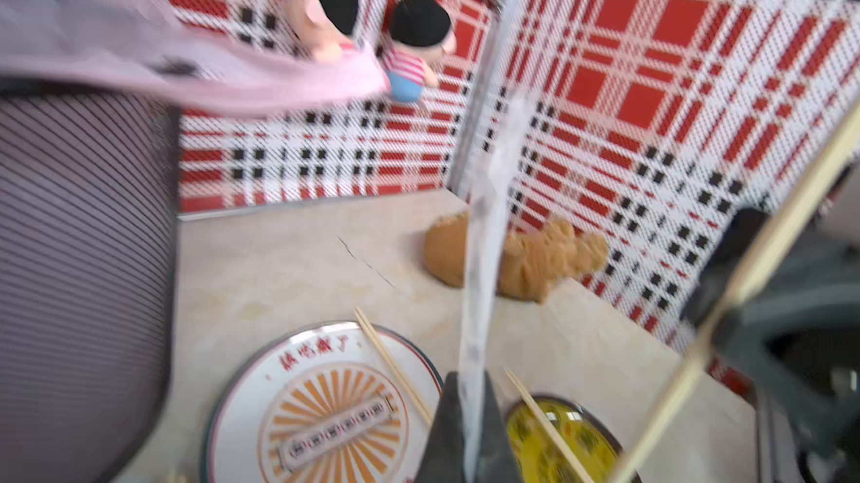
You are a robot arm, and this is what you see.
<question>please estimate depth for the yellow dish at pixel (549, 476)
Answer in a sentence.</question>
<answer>That's 12.5 in.</answer>
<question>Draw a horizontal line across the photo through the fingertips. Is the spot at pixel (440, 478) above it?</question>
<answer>No.</answer>
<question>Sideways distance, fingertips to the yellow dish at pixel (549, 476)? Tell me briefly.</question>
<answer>3.2 in right or so.</answer>
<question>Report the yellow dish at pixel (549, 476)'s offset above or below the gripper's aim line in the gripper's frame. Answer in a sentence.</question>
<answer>Move 10.9 in down.</answer>
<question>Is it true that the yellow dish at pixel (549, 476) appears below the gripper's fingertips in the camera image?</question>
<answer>Yes.</answer>
